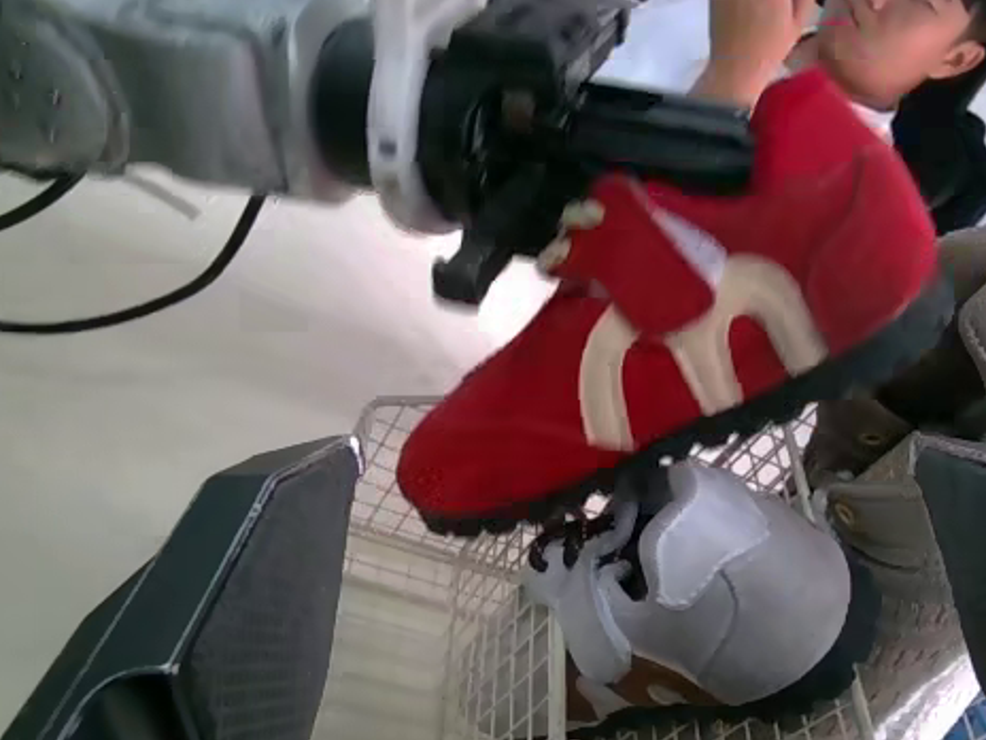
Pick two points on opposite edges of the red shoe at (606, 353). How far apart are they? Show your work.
True span ≈ 14.5 cm
Edges: (401, 465), (913, 187)
Span in the image = √((913 - 401)² + (465 - 187)²) = 583 px
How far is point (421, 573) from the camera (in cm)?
39.9
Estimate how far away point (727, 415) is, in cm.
18.0
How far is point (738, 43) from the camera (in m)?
0.820
